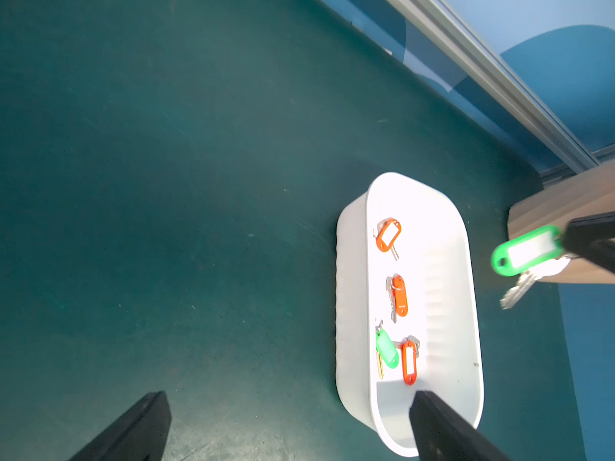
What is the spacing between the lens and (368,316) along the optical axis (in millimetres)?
211

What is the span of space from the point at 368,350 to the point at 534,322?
47.4 centimetres

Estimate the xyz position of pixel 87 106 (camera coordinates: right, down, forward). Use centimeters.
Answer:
(-17.3, -9.1, 19.4)

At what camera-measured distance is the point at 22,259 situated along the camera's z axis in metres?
0.16

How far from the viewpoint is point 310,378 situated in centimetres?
24.3

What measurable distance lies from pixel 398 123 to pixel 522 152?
393 mm

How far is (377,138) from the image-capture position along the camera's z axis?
0.37 meters

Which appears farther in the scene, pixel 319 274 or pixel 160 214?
pixel 319 274

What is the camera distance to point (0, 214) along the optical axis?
15.5cm

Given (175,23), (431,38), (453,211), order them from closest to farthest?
(175,23) → (453,211) → (431,38)

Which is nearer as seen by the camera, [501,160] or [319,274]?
[319,274]

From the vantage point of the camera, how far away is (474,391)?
0.875ft

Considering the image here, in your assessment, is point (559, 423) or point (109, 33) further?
point (559, 423)

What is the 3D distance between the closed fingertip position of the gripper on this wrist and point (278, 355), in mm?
151

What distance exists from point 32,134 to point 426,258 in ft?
1.29

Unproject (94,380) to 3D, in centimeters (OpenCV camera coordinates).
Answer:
(-14.5, 9.6, 16.2)

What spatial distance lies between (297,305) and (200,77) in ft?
0.75

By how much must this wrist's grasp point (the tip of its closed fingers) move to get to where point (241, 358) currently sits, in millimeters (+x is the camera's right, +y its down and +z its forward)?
(-51, 49, 122)

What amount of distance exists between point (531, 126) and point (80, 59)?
645mm

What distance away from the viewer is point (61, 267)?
0.17 metres

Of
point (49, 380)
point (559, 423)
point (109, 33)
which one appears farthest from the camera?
point (559, 423)

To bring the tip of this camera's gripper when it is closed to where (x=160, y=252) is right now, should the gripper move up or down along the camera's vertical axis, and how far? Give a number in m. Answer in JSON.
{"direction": "up", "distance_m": 0.038}

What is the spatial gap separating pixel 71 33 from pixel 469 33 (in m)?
0.47

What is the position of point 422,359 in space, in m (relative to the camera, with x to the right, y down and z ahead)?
(0.138, 0.146, 0.314)

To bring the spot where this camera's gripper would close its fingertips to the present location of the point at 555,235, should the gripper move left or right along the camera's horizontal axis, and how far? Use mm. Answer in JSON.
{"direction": "right", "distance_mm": 159}

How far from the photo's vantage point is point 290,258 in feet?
0.85

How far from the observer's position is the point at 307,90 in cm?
31.9
